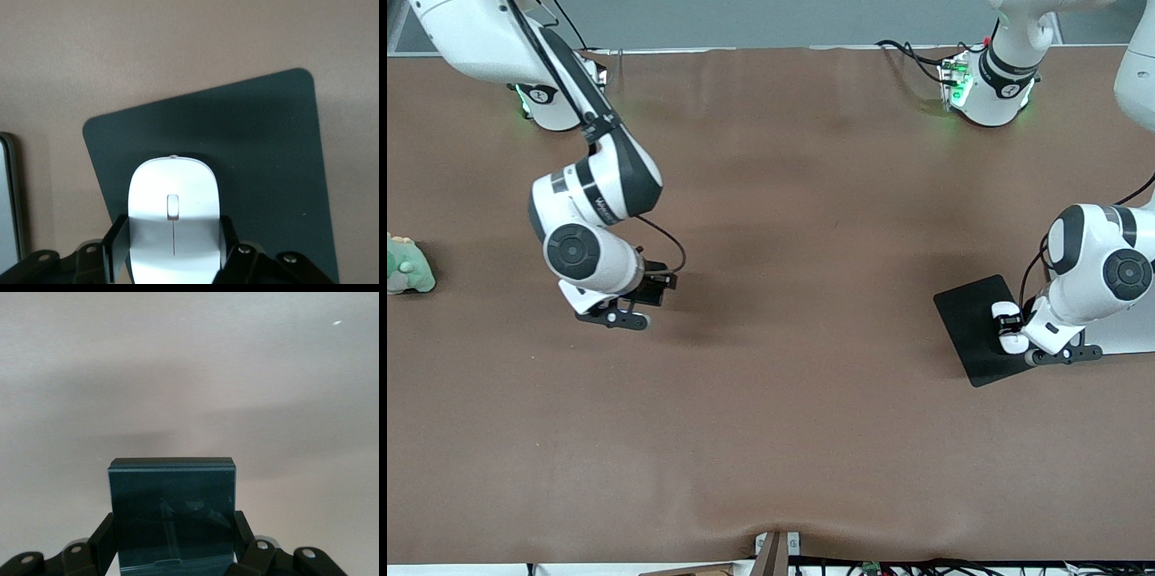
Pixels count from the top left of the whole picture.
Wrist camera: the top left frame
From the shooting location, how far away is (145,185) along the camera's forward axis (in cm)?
14.4

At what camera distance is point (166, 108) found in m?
0.167

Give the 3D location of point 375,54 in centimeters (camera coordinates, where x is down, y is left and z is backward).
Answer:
(-5.9, -12.6, -16.3)

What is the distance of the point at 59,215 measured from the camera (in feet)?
0.593

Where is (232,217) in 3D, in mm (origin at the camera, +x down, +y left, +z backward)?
(57, -32, -181)

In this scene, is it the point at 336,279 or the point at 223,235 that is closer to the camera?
the point at 223,235

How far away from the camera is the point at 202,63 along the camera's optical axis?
6.40 inches

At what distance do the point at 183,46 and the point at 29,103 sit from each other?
113 mm

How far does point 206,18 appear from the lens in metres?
0.157

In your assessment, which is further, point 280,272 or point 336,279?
point 336,279

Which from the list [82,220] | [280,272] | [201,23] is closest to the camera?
[280,272]

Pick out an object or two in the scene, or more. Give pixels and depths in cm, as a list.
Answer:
- mouse (172, 216): 14.3 cm

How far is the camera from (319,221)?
183 mm

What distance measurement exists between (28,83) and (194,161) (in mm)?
125

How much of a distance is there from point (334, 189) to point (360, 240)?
50 millimetres

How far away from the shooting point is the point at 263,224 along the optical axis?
0.600ft

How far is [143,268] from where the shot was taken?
0.151 meters

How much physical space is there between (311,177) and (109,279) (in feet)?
0.486
